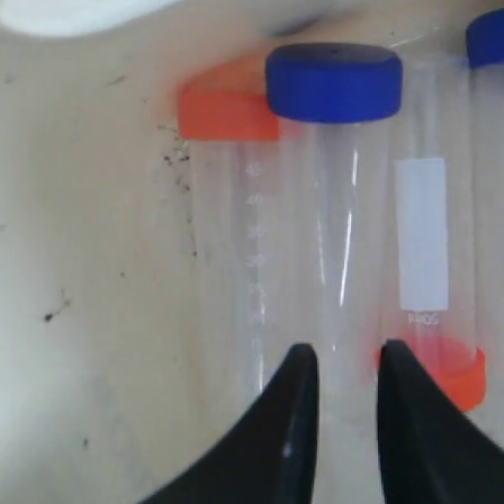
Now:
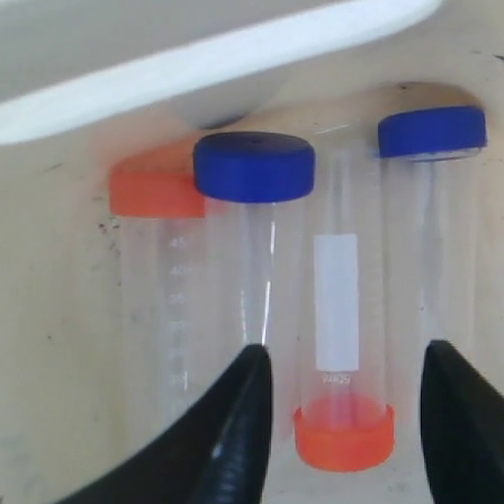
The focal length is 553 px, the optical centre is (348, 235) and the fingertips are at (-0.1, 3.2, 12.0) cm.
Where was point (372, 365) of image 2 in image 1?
[462, 305]
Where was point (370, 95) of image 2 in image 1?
out of view
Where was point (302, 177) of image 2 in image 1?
[386, 93]
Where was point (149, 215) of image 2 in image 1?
[221, 138]
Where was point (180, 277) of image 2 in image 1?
[257, 207]
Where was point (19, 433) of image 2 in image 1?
[101, 374]
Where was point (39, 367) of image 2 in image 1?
[115, 305]
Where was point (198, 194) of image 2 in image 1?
[272, 114]
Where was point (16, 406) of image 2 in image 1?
[95, 346]
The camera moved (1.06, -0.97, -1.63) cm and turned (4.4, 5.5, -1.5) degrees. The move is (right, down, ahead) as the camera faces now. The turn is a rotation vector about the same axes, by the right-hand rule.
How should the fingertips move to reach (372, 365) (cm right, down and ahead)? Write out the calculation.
Same point in image 1: (462, 305)
Lens distortion: small
With the camera's turn undone = (462, 305) rotated by (-4.4, -5.5, 1.5) degrees = (406, 350)
Parallax in x = 406 - 372 = 34 px
Pixels from centre = 406 - 348 = 58 px
Depth = (focal length × move right - pixels from centre × move ahead) / parallax = (553 × 1.06 - 58 × (-1.63)) / 34 = (586.18 - (-94.54)) / 34 = 680.72 / 34 = 20.0 cm
Right of the camera = (x - centre x) × depth / focal length = (372 - 348) × 20.0 / 553 = 0.9 cm
Down from the camera = (y - centre y) × depth / focal length = (365 - 235) × 20.0 / 553 = 4.7 cm
Offset = (right, down, depth) - fingertips = (0.9, 4.7, 20.0) - (-0.1, 3.2, 12.0) = (1.0, 1.5, 8.0) cm
Between the fingers? no
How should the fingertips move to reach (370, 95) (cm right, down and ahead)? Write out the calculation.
Same point in image 1: out of view, so can't triangulate
Depth ≈ 17.6 cm
Right of the camera = (x - centre x) × depth / focal length = (370 - 348) × 17.6 / 553 = 0.7 cm
Down from the camera = (y - centre y) × depth / focal length = (95 - 235) × 17.6 / 553 = -4.5 cm
Offset = (right, down, depth) - fingertips = (0.7, -4.5, 17.6) - (-0.1, 3.2, 12.0) = (0.8, -7.7, 5.6) cm
Between the fingers? no
